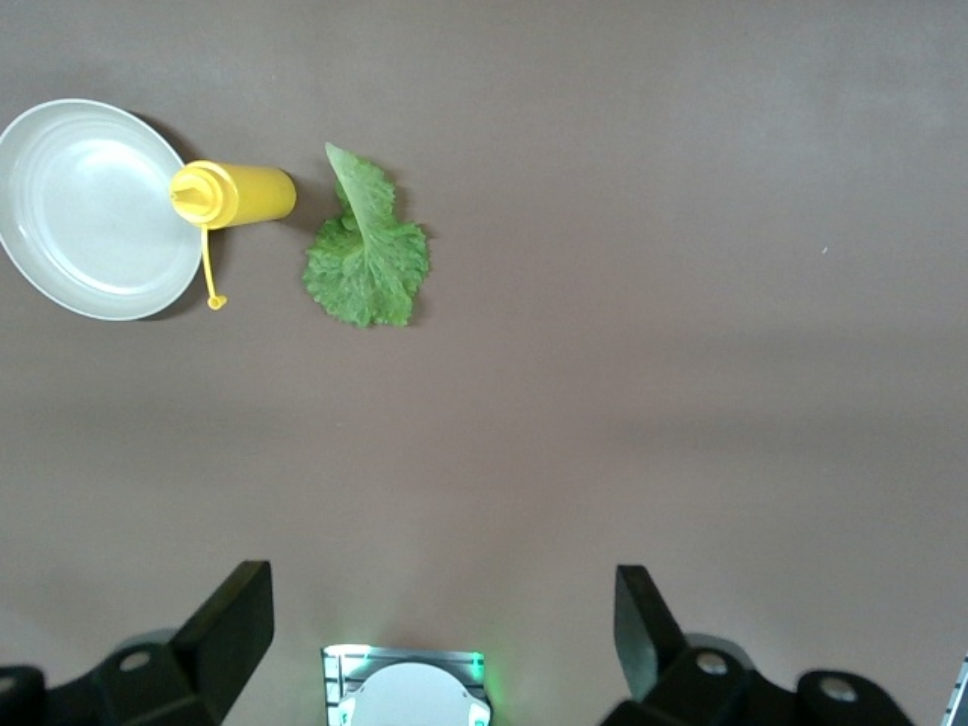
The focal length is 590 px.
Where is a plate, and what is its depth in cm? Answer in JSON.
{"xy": [93, 230], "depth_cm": 56.1}
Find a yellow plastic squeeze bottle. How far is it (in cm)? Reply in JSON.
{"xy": [217, 195], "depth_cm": 40.7}
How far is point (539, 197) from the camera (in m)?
0.547
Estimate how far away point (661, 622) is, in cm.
11.9
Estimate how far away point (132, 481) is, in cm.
64.8
